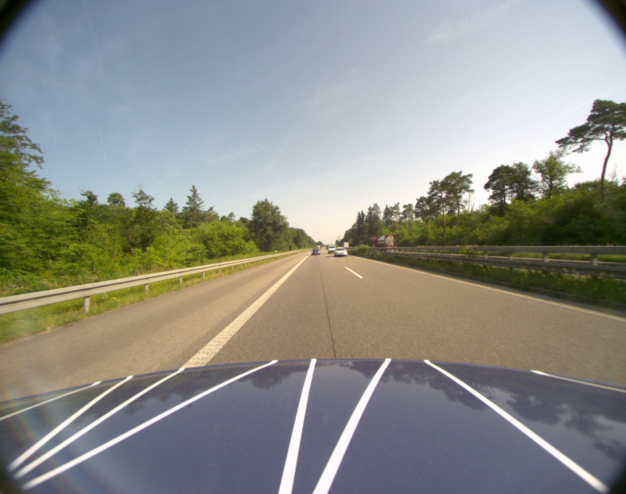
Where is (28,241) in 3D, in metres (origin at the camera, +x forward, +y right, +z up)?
(17.25, -22.41, 0.66)

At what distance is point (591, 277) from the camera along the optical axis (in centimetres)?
597

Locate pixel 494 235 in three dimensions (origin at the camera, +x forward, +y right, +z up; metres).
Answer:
(40.06, 32.91, 2.62)

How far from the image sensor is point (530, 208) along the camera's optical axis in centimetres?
3449

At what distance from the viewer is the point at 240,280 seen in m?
11.7

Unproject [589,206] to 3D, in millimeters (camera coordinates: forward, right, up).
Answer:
(27580, 34504, 5408)

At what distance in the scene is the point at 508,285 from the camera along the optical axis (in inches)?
307

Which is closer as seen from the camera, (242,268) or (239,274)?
(239,274)

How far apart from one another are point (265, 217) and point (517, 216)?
56.6 metres

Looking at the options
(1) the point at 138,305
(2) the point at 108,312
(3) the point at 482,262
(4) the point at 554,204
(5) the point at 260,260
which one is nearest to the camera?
(2) the point at 108,312

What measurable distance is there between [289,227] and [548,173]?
63.2m

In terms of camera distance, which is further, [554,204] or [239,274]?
[554,204]

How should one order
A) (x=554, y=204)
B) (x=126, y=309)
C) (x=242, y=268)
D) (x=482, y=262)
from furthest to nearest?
(x=554, y=204), (x=242, y=268), (x=482, y=262), (x=126, y=309)

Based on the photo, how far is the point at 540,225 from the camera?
102 feet

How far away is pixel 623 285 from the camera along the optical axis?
235 inches

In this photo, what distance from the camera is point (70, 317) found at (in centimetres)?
544

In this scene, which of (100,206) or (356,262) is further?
(100,206)

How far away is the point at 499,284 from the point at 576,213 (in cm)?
3337

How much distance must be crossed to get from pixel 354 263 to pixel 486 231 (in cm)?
4400

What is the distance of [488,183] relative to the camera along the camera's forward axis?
2028 inches

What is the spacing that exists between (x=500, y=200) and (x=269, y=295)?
208 ft

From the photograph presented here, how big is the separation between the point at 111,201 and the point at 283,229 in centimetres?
4253

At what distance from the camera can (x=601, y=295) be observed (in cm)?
543
